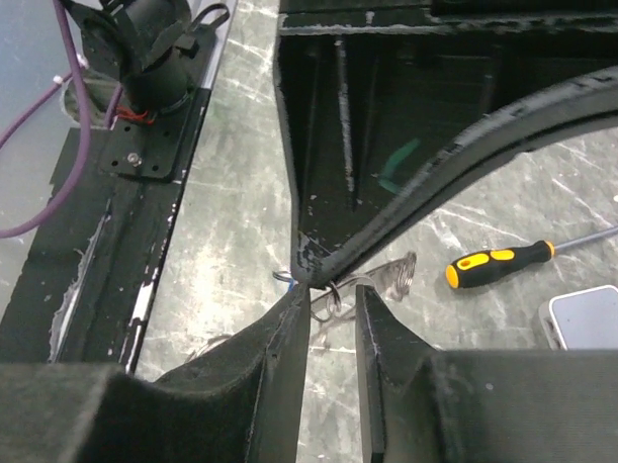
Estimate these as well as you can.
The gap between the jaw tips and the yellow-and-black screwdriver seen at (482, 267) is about 259 millimetres.
